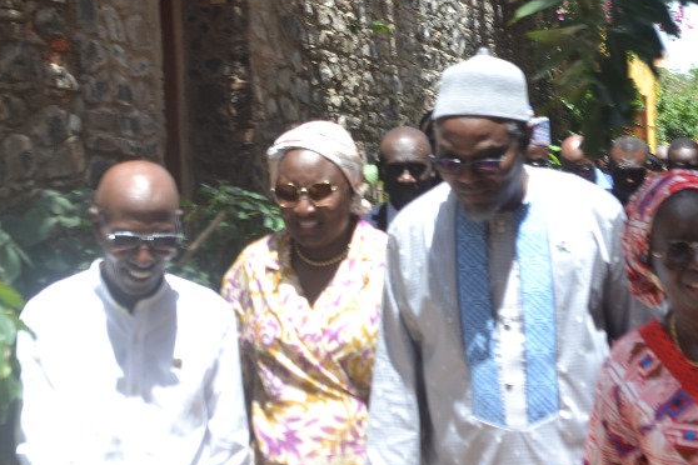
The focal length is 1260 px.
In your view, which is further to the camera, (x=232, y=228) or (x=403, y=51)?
(x=403, y=51)

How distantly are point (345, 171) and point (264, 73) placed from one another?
4.51 metres

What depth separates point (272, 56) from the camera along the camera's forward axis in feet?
27.5

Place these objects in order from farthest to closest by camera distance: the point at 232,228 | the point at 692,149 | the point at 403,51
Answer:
1. the point at 403,51
2. the point at 692,149
3. the point at 232,228

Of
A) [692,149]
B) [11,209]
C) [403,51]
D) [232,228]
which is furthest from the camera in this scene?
[403,51]

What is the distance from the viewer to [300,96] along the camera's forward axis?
8.97 m

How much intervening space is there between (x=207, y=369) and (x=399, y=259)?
61 cm

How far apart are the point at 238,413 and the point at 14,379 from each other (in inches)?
24.7

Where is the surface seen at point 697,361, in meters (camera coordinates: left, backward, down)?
(-0.75, -2.70, 0.28)

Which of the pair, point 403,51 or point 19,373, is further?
point 403,51

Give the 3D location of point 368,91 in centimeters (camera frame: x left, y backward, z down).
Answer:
(-17, -1069, -120)

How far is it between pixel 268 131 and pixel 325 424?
4784mm

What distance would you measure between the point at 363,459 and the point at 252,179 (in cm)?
460

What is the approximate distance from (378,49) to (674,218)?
330 inches

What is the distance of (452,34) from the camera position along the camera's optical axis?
1377cm

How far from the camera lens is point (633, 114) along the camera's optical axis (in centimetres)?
297

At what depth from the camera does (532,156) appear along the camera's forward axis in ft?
26.4

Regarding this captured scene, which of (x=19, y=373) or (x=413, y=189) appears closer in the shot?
(x=19, y=373)

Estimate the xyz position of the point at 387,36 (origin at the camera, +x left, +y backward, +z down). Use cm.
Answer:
(-34, -1111, -174)

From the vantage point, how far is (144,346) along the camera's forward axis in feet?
10.7

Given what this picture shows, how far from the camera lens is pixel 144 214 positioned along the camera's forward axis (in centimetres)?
327

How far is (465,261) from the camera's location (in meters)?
3.36

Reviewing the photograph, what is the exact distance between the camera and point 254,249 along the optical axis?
399cm
